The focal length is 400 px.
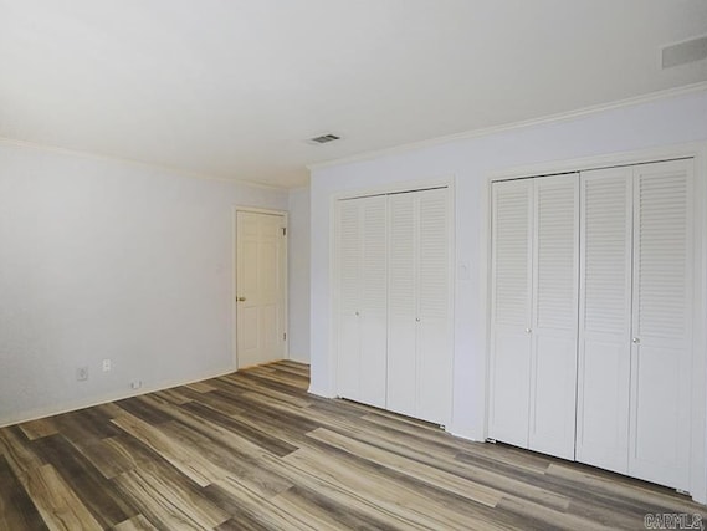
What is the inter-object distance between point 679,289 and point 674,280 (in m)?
0.06

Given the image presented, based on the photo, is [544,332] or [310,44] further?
[544,332]

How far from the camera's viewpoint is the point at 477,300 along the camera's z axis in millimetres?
3261

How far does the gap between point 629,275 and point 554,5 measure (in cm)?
182

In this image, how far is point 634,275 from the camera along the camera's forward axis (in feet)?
8.81

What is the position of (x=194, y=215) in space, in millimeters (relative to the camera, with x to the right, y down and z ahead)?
(-1886, -588, 4635)

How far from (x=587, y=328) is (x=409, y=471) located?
158 cm

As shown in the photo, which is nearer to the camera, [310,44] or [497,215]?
[310,44]

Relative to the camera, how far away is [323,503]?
7.81 feet

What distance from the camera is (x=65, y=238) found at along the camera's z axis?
3623 millimetres

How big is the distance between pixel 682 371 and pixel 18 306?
16.4 feet

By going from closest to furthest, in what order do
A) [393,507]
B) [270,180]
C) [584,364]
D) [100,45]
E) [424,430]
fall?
[100,45] < [393,507] < [584,364] < [424,430] < [270,180]

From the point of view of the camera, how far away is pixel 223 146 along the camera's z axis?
355cm

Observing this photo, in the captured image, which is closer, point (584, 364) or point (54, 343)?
point (584, 364)

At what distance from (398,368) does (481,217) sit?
1580 millimetres

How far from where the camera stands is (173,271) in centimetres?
444

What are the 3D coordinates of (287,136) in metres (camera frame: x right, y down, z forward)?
(-0.55, -1.07, 3.28)

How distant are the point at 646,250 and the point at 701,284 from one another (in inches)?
13.0

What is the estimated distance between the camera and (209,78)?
2.24 metres

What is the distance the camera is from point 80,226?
3.72m

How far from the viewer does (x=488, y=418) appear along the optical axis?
3.26m

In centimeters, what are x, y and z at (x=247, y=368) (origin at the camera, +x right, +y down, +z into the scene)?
(-141, 137, 525)

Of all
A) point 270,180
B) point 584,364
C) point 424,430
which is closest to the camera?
point 584,364
